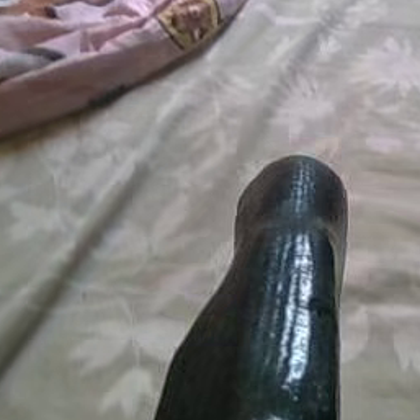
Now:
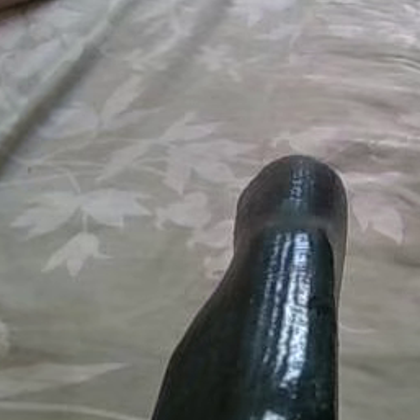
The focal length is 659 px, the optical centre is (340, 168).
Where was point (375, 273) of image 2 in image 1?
[416, 416]
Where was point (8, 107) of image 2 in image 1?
[65, 229]
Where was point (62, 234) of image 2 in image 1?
[117, 368]
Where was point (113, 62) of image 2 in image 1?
[162, 180]
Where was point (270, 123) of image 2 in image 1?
hidden
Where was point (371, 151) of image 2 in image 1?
[411, 280]
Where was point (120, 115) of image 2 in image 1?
[169, 237]
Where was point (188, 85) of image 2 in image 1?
[234, 205]
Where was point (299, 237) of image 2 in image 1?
on the gripper
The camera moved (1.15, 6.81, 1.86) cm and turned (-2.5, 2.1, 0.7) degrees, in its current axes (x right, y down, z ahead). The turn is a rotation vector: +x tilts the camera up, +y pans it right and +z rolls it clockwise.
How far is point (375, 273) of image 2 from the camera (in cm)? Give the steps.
Same point in image 1: (416, 416)
Lens distortion: small
Corrected for the turn = (416, 416) rotated by (2.5, -2.1, -0.7) degrees = (393, 382)
Parallax in y = 382 − 273 = 109 px
Pixels from centre = 382 − 168 = 214 px
Depth = (focal length × move down − pixels from centre × move ahead) / parallax = (659 × 6.81 − 214 × 1.86) / 109 = (4487.79 − 398.04) / 109 = 4089.75 / 109 = 37.5 cm
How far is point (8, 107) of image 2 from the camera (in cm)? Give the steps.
Same point in image 1: (65, 229)
Lens distortion: small
Corrected for the turn = (65, 229) rotated by (2.5, -2.1, -0.7) degrees = (38, 204)
Parallax in y = 204 − 107 = 97 px
Pixels from centre = 204 − 168 = 36 px
Depth = (focal length × move down − pixels from centre × move ahead) / parallax = (659 × 6.81 − 36 × 1.86) / 97 = (4487.79 − 66.96) / 97 = 4420.83 / 97 = 45.6 cm
